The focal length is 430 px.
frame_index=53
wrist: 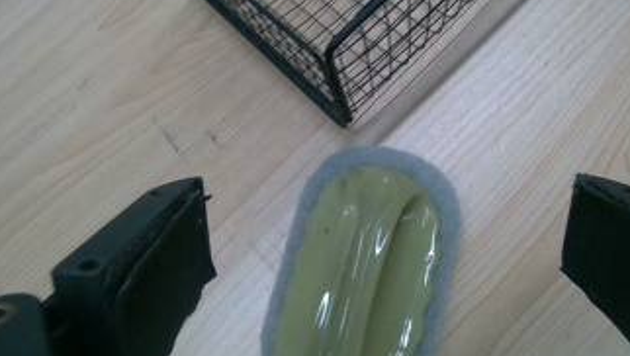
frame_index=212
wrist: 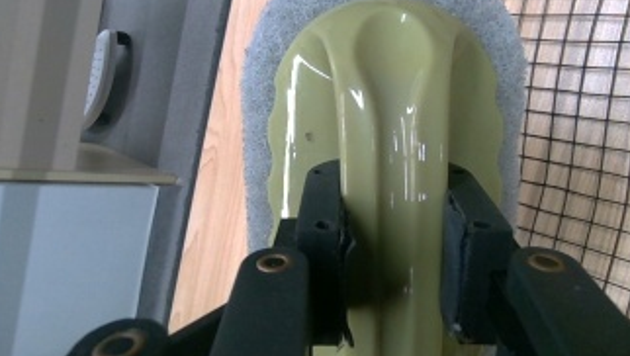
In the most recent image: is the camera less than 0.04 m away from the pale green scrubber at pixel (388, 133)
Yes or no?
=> no
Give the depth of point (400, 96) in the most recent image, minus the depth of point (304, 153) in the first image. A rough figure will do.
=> -0.15 m
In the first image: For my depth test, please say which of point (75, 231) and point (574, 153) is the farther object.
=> point (75, 231)
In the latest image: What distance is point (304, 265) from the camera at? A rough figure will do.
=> 0.07 m
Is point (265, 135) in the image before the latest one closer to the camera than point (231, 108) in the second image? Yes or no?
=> yes
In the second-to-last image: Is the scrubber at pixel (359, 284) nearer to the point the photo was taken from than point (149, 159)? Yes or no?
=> yes
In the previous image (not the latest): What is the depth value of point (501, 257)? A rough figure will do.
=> 0.20 m
